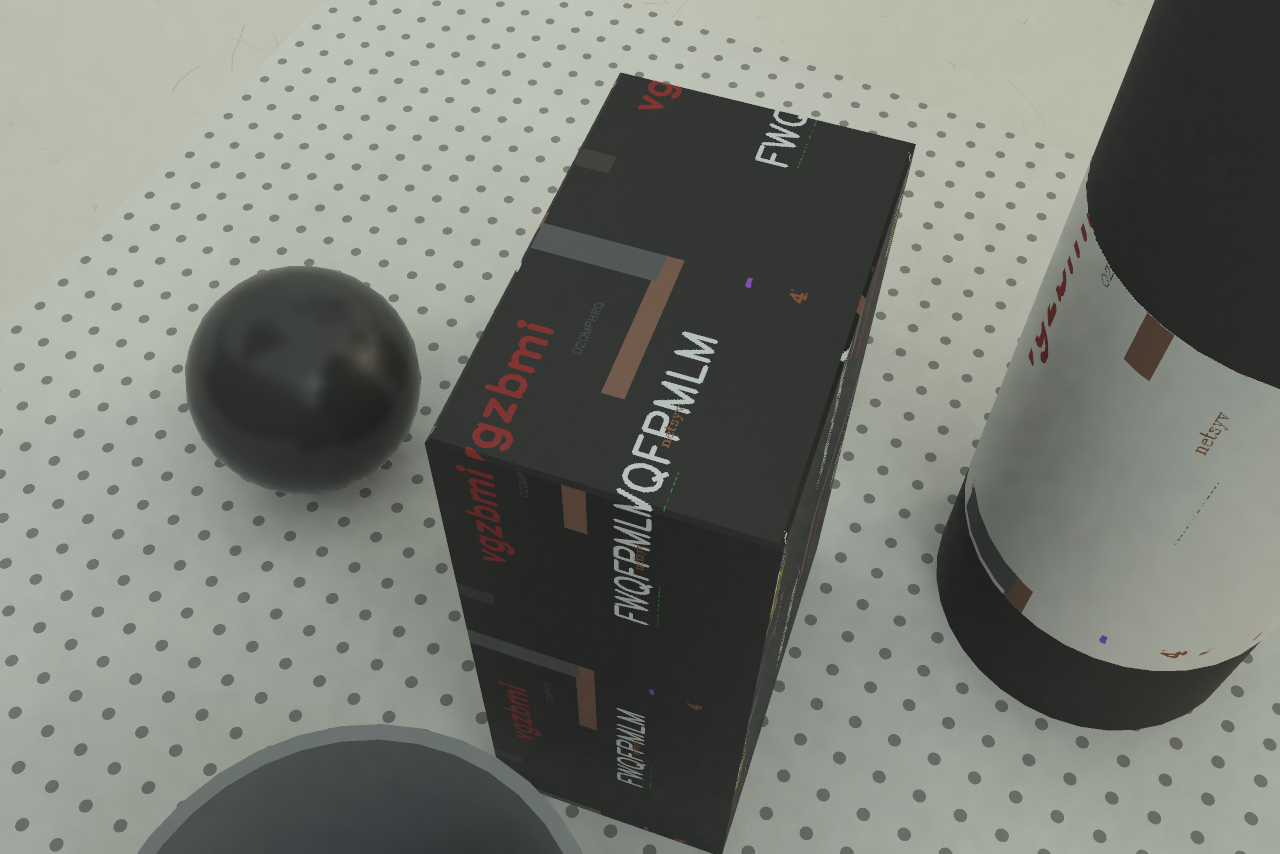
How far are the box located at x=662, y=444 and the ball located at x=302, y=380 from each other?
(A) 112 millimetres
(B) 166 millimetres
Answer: (B)
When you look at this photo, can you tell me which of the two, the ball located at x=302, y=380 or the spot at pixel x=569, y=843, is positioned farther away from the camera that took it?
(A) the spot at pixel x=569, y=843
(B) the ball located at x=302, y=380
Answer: (B)
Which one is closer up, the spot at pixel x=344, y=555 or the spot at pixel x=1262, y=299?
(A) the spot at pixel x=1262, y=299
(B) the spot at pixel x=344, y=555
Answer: (A)
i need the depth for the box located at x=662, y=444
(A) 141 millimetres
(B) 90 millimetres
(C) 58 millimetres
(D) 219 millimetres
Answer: (D)
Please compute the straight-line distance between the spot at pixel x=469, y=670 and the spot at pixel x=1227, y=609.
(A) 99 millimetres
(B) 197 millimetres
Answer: (B)
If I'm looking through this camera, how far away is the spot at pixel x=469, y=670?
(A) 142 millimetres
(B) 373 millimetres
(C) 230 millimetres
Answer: (B)
